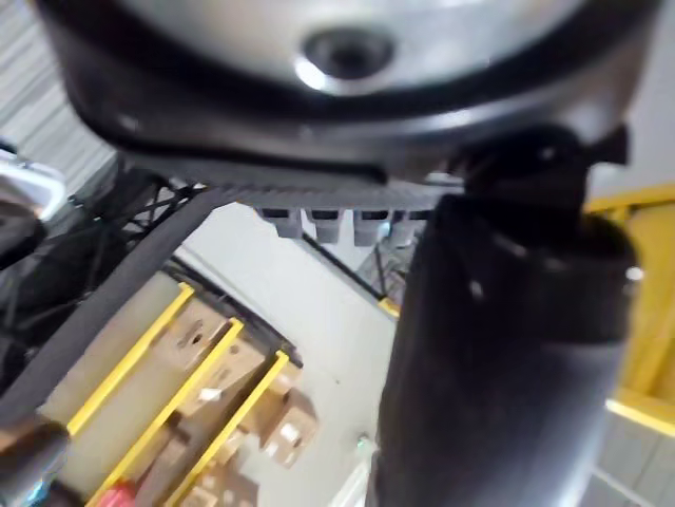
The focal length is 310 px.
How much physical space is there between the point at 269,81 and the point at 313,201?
33 mm

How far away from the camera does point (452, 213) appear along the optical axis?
5.1 cm

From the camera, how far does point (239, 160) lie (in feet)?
0.170

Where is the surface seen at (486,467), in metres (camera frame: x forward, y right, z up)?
(0.050, 0.021, -0.031)

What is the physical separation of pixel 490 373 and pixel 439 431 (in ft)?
0.048

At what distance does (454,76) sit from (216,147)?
3.7cm

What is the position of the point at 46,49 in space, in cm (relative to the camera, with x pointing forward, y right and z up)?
(92.3, -92.6, 67.9)

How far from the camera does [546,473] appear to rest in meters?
0.049

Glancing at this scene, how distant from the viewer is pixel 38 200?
1.643 ft

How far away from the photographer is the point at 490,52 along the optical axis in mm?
40

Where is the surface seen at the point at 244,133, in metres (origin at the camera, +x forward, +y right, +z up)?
(0.048, -0.016, 0.021)

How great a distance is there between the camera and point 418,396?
0.057 metres

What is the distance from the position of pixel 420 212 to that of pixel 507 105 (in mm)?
50

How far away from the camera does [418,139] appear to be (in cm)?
4.7

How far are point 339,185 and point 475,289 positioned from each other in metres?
0.030

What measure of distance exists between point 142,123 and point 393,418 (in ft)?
0.223

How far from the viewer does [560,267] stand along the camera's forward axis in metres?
0.043

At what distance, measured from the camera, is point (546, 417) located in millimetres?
47
